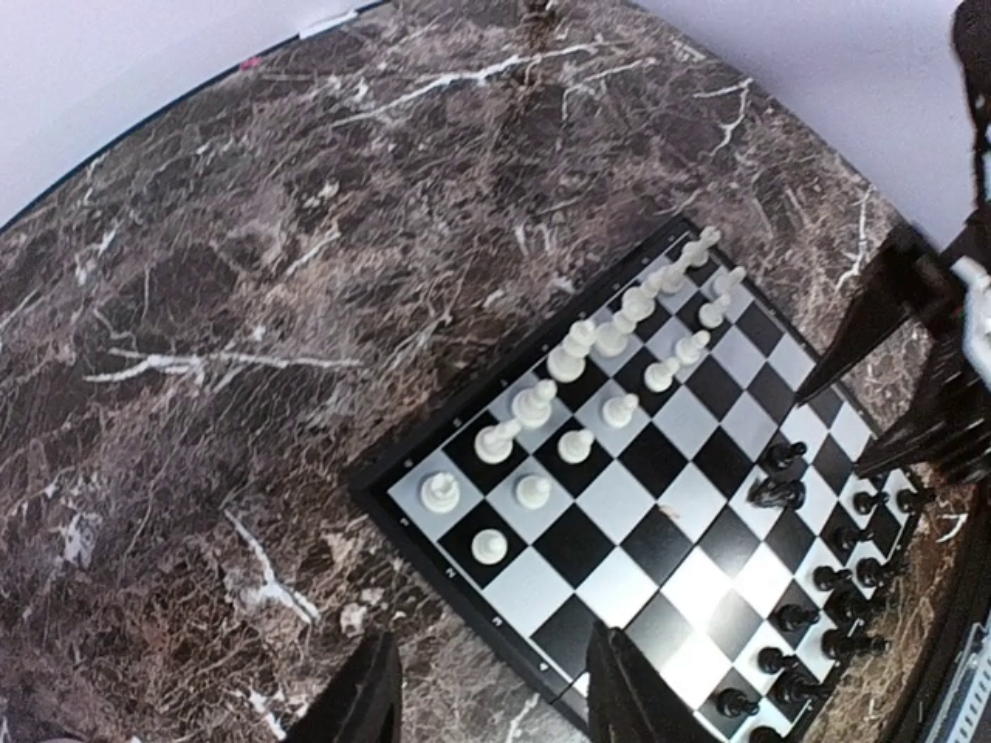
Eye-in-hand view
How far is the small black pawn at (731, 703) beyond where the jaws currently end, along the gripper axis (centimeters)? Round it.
7 cm ahead.
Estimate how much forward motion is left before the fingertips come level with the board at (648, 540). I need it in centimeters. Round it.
Still 13 cm.
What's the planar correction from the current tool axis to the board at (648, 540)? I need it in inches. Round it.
The in-plane displacement from the gripper axis to the board at (648, 540) amounts to 3 in to the right and 4 in down.
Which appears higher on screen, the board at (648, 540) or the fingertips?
In the image, the board at (648, 540) appears higher than the fingertips.
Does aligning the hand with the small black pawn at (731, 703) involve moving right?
yes
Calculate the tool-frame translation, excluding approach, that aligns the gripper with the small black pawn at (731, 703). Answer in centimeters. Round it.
Move the gripper 13 cm to the right and 16 cm down.
